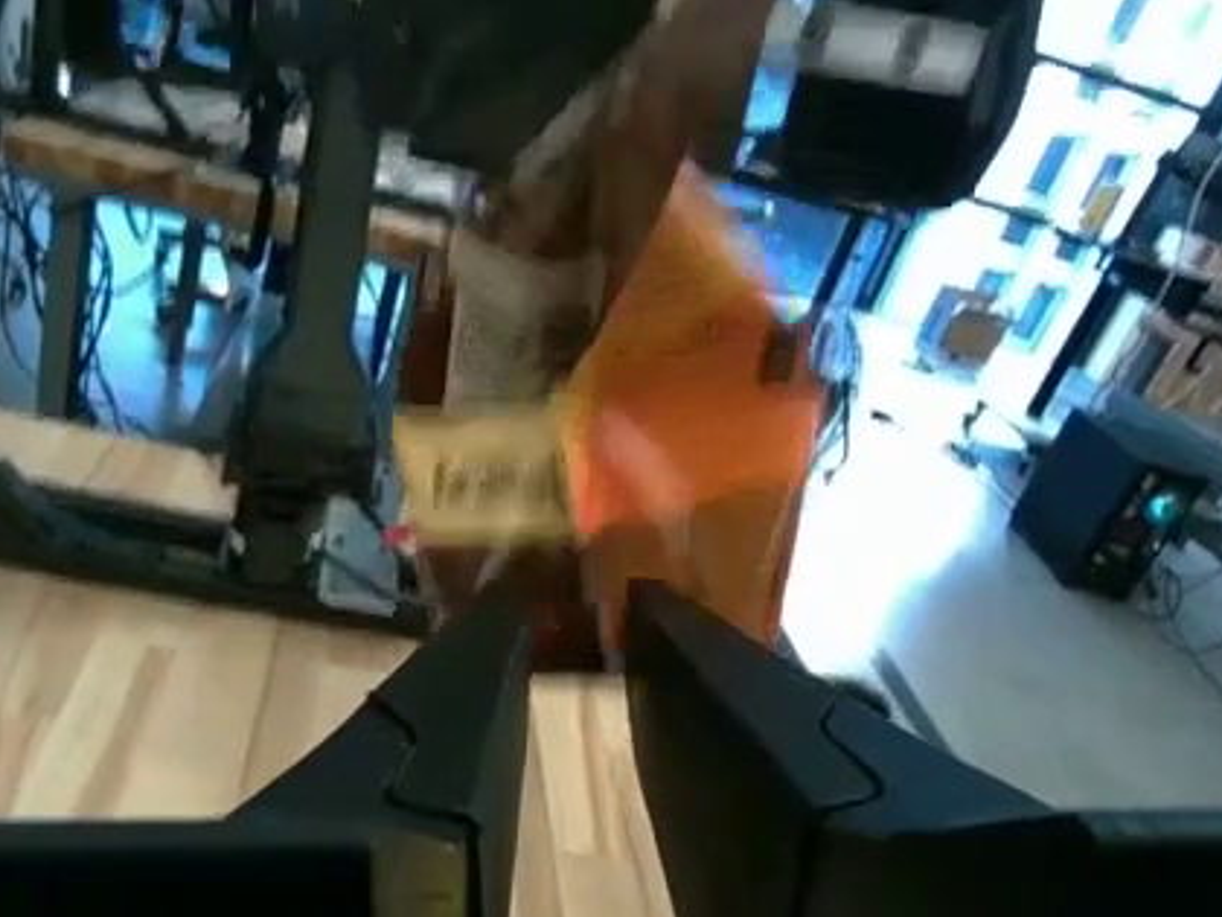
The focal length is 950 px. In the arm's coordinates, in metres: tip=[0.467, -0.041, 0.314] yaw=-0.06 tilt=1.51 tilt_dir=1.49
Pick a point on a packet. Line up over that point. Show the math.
Packet: pixel (641, 414)
Going straight down, the gripper lands at: (595, 629)
Offset right in the image ≈ -0.002 m
Offset up in the image ≈ 0.004 m
Image right, in the arm's axes = (cos(yaw), sin(yaw)) = (cos(-0.06), sin(-0.06)) = (0.998, -0.060)
Image up, in the arm's axes = (-sin(yaw), cos(yaw)) = (0.060, 0.998)
Move = offset right × image right + offset up × image up = -0.002 × (0.998, -0.060) + 0.004 × (0.060, 0.998) = (-0.002, 0.004) m
Goal = tip + move = (0.467, -0.041) + (-0.002, 0.004) = (0.465, -0.037) m
Distance to move = √((-0.002)² + 0.004²) = 0.004 m
Lined up before the move (within 0.02 m)? 0.004 < 0.02, so yes
